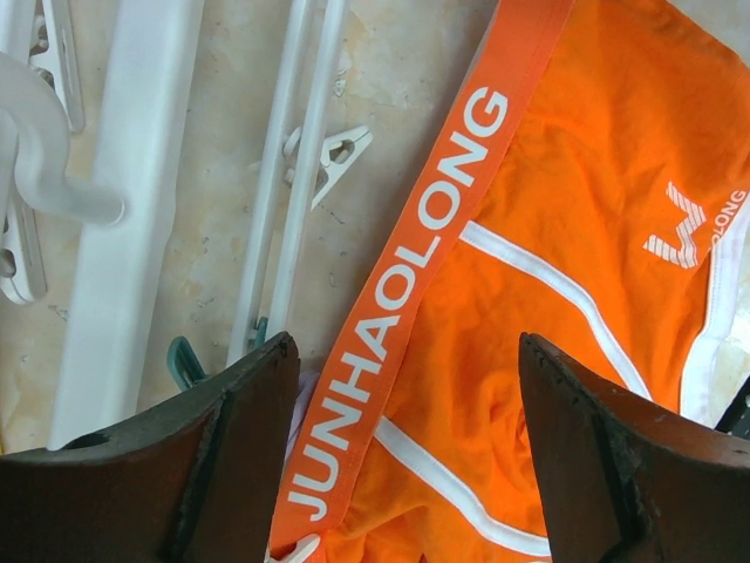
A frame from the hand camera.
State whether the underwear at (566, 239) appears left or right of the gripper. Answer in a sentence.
The lateral correction needed for the underwear is to the right.

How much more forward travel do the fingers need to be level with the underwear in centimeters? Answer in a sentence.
For the fingertips to be even with the underwear, the arm must advance 8.6 cm.

